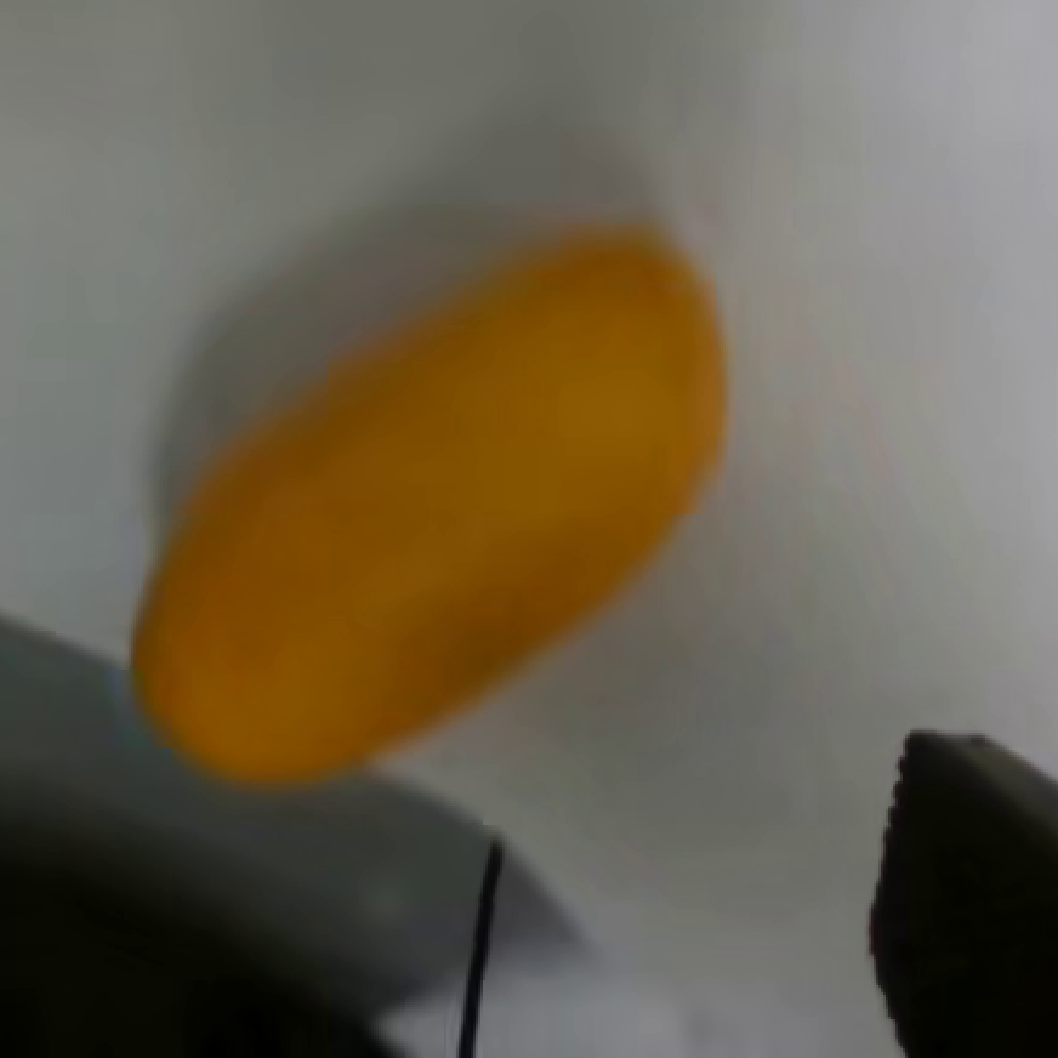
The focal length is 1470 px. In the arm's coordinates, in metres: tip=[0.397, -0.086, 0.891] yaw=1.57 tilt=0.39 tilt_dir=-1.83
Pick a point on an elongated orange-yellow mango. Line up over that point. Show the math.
Elongated orange-yellow mango: at (394, 615)
Going straight down, the gripper lands at: (634, 433)
Gap right in the picture ~ -0.036 m
Gap up in the picture ~ -0.032 m
Picture right, in the arm's axes = (cos(yaw), sin(yaw)) = (cos(1.57), sin(1.57)) = (0.001, 1.000)
Picture up, in the arm's axes = (-sin(yaw), cos(yaw)) = (-1.000, 0.001)
Move = gap right * picture right + gap up * picture up = -0.036 * (0.001, 1.000) + (-0.032) * (-1.000, 0.001) = (0.032, -0.036) m
Target = tip + move = (0.397, -0.086) + (0.032, -0.036) = (0.429, -0.122) m
Length of the move = sqrt(0.032**2 + (-0.036)**2) = 0.048 m
Lined up to begin with (within 0.02 m)? 0.048 >= 0.02, so no
